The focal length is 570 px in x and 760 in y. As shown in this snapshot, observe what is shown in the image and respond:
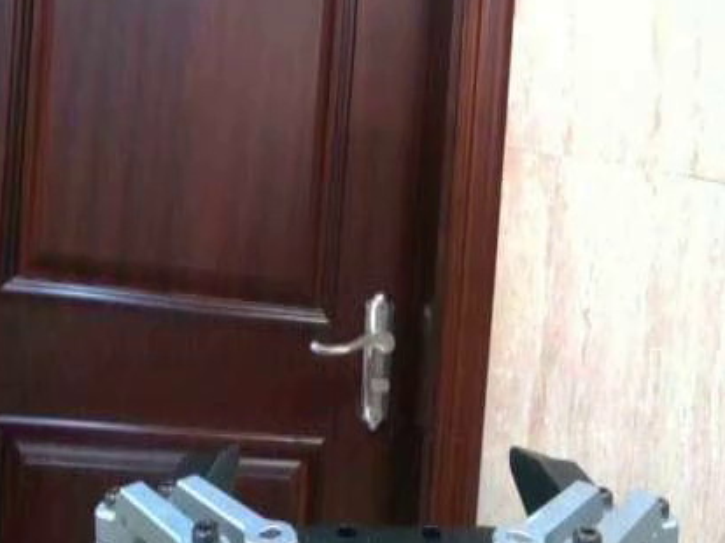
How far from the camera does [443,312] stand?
28.32 inches

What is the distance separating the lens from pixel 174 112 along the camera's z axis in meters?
0.76

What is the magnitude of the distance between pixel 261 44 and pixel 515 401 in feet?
1.63

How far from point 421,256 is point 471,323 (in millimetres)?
109

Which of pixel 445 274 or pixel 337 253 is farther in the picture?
pixel 337 253

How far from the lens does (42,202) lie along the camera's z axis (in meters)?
0.72

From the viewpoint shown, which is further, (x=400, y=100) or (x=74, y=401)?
(x=400, y=100)

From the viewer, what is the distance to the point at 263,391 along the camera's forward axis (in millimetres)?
773

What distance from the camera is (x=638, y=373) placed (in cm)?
78.1

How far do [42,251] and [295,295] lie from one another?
12.97 inches

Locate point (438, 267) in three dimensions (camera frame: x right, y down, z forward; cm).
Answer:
(9.7, -0.6, 73.4)

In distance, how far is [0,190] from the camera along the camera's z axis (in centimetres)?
71.3

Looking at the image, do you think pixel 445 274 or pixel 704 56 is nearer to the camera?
pixel 445 274

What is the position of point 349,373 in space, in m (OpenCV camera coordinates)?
(-0.019, 0.105, 0.794)

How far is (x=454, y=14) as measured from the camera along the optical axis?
2.455 ft

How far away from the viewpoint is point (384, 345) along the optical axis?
0.76 m

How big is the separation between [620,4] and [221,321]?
628 mm

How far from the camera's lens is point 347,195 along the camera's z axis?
802 millimetres

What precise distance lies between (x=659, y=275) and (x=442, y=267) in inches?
12.22

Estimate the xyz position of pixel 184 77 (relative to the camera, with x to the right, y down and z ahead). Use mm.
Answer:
(-240, -197, 760)

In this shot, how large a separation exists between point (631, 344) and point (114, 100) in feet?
2.40
